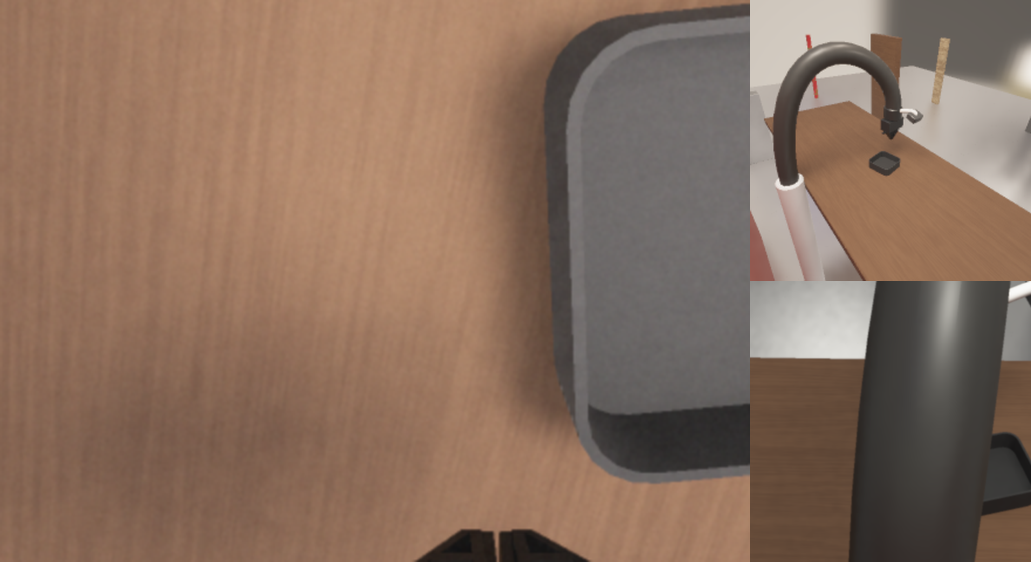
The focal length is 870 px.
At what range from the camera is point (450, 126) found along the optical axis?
200 mm

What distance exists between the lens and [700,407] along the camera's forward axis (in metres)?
0.220

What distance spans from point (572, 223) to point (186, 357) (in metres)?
0.105

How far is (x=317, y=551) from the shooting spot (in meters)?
0.242

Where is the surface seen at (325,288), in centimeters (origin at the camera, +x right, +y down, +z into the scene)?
(-1.2, 0.2, 21.5)

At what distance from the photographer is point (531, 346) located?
219 mm

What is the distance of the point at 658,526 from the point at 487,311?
8.2 cm

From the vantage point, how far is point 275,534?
241mm

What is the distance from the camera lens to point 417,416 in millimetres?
227

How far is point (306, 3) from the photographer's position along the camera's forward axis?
7.57 inches

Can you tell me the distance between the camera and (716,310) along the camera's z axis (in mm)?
210

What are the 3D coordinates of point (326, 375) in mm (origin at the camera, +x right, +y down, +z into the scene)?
(-12, 24, 223)

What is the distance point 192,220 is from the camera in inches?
8.28

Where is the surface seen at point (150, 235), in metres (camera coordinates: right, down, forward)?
(-0.054, -0.011, 0.212)
